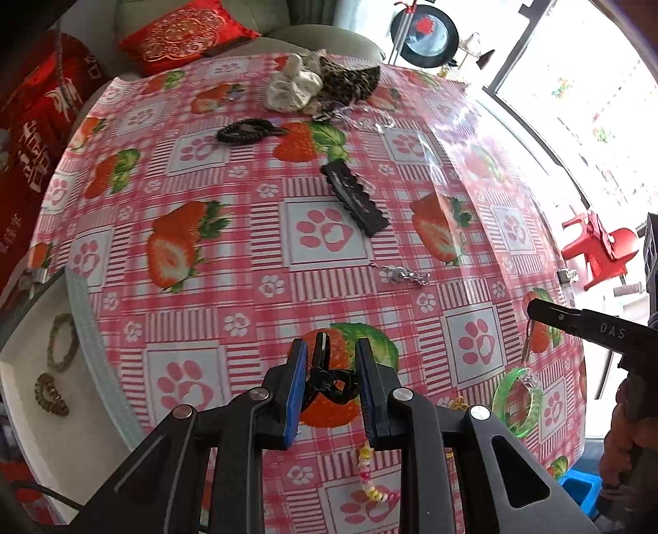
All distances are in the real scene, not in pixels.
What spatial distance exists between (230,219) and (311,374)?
0.156 m

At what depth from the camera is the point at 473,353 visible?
20.0 cm

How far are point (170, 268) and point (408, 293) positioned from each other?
20.7 cm

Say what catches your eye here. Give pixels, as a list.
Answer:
- red cloth [32, 136]

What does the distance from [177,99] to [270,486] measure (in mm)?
492

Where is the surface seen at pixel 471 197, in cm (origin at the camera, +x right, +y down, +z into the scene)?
(17.4, -10.3, 26.8)

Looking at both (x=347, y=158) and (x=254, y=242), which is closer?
(x=254, y=242)

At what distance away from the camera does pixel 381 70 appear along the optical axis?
14.10 inches

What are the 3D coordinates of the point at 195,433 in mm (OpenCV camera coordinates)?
(-42, 47, 60)

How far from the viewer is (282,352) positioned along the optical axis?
17.9 cm

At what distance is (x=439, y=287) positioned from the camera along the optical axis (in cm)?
21.8

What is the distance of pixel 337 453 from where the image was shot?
159 mm

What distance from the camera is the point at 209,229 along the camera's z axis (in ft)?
0.659

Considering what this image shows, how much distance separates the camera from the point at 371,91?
0.303 m

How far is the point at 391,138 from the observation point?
0.279m

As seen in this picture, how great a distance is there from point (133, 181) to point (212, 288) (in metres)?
0.177

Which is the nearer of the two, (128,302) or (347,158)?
(128,302)
